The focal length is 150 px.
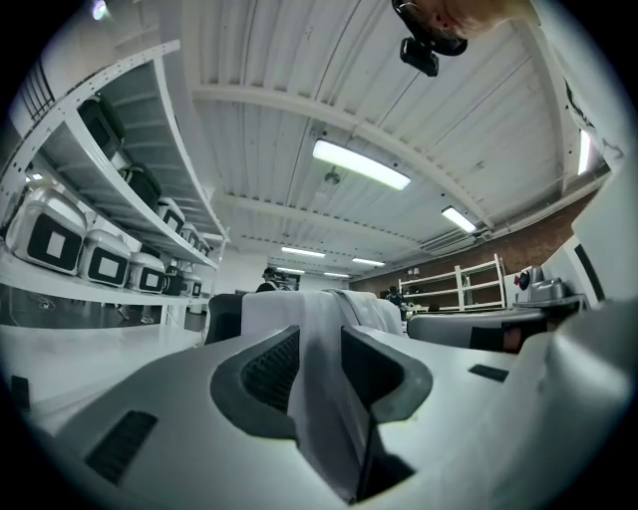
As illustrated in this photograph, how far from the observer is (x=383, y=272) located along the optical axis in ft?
14.278

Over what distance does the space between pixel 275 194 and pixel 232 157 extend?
93.9 centimetres

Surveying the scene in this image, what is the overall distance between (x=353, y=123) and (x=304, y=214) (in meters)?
1.876

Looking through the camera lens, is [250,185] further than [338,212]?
No

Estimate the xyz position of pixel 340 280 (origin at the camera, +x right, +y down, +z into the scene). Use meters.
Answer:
(0.698, 0.882, 4.920)

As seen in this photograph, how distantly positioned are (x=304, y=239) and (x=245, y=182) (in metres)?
2.161

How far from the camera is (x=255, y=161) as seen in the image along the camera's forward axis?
5.964ft

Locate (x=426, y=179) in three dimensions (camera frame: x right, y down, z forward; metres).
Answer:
(1.497, -1.044, 1.729)

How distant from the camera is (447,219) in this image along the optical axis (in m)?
2.577

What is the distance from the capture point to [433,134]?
3.885 feet

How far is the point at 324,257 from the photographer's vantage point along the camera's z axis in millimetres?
4387

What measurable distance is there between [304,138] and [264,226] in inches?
95.70

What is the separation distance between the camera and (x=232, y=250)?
14.788ft

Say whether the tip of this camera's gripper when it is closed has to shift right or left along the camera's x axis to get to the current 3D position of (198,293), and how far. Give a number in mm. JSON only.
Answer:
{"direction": "left", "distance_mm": 1404}

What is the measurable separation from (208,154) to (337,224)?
2.487m

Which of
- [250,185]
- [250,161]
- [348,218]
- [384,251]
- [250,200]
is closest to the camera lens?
[250,161]

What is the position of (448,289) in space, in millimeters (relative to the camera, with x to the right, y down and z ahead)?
(3268, 904, 3093)

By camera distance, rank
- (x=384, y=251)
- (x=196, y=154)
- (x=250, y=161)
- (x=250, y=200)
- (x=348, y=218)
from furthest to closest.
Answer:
1. (x=384, y=251)
2. (x=348, y=218)
3. (x=250, y=200)
4. (x=250, y=161)
5. (x=196, y=154)

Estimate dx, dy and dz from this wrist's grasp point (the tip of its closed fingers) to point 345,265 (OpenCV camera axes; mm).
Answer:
(778, 297, 4386)

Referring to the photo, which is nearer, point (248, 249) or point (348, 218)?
point (348, 218)

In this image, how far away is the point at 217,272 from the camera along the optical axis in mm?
1671

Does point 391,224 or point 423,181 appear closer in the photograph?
point 423,181

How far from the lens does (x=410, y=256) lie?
13.194 feet

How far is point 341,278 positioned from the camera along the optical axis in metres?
4.903

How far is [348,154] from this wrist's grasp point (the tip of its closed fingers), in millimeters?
1620

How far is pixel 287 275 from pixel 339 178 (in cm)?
369.3

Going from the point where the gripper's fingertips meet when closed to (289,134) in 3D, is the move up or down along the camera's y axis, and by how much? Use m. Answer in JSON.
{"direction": "up", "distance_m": 1.425}
